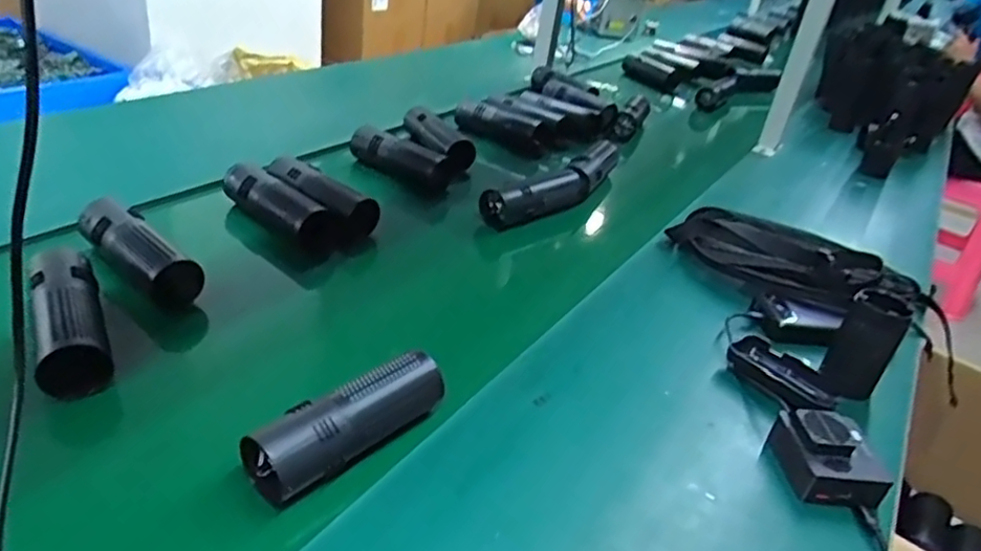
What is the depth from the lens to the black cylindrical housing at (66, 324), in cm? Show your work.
Opposite edges: (51, 250), (79, 398)
Actual size across the line of sight ≈ 13.8 cm
Apparent size = √((79 - 51)² + (398 - 250)²) = 151 px
Focal length ≈ 670 px
Distance from the camera = focal length · actual size / apparent size = 670 · 13.8 / 151 = 61.2 cm
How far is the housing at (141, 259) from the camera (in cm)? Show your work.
Opposite edges: (84, 209), (195, 299)
Actual size across the line of sight ≈ 15.2 cm
Apparent size = √((195 - 84)² + (299 - 209)²) = 143 px
Distance from the camera = focal length · actual size / apparent size = 670 · 15.2 / 143 = 71.2 cm
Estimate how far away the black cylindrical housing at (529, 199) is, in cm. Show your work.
Opposite edges: (480, 213), (589, 184)
Actual size across the line of sight ≈ 17.3 cm
Apparent size = √((589 - 480)² + (213 - 184)²) = 113 px
Distance from the camera = focal length · actual size / apparent size = 670 · 17.3 / 113 = 102.6 cm
